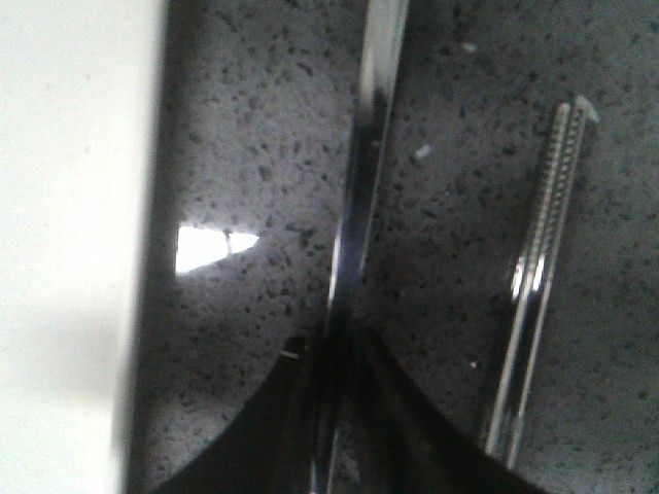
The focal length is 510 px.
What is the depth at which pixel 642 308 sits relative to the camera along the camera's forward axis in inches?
4.92

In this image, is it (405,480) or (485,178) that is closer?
(405,480)

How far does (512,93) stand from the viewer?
114mm

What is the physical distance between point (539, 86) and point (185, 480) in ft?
0.342

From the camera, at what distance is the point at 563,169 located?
0.117 m

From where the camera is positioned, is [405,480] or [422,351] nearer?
[405,480]

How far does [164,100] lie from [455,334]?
0.287 feet

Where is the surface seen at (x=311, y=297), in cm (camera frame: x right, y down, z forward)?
(-0.4, 1.5, 12.2)

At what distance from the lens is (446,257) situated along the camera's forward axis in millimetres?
121

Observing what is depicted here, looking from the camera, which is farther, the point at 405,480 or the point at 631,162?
the point at 631,162

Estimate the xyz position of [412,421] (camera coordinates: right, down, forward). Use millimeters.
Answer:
(13, 28, 77)

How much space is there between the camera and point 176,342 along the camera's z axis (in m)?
0.124

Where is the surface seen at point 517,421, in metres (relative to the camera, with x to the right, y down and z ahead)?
(0.049, 0.047, 0.130)

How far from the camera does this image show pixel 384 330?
4.89 inches

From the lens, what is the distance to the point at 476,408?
0.423ft

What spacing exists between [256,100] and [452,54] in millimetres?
44

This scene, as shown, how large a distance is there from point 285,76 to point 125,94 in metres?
0.035

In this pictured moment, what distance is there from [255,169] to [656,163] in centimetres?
9.3

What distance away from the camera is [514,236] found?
0.395 feet

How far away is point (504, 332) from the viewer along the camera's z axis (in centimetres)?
12.5
